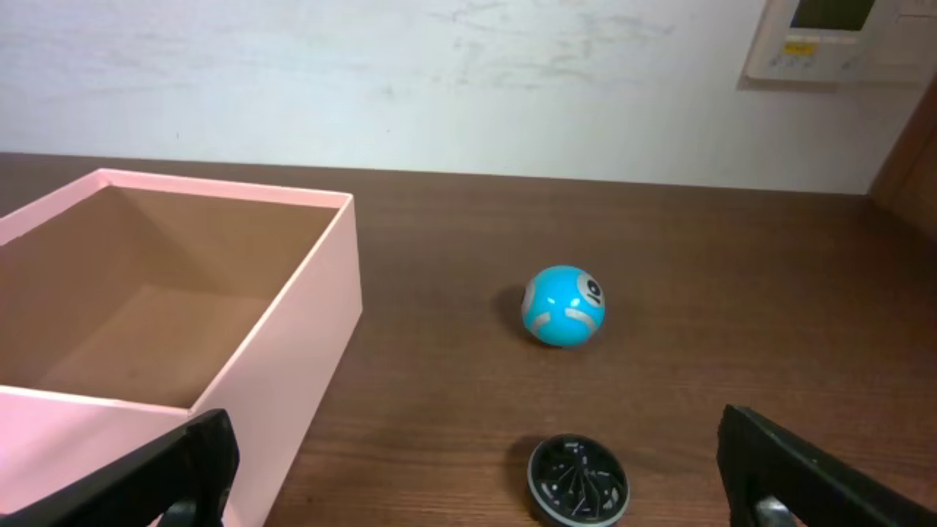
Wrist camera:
Quick check: the blue ball or the box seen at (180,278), which is closer to the claw? blue ball
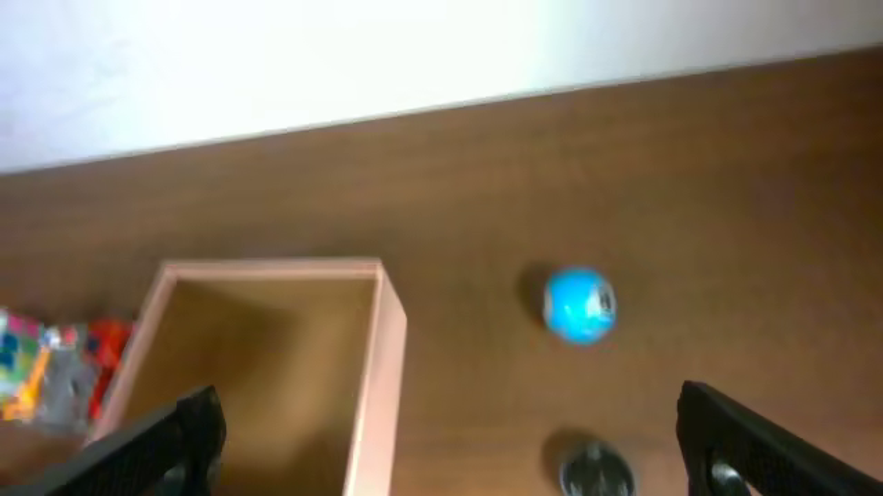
Quick check: the box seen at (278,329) or the blue ball, which is closer to the claw? blue ball
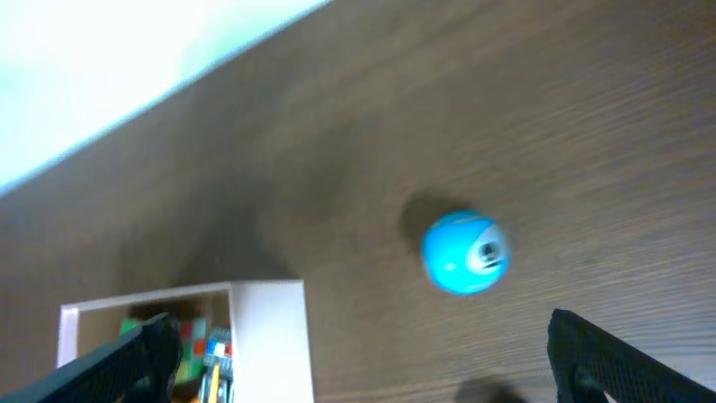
Quick check: the blue ball or the box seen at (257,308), which is closer to the claw? blue ball
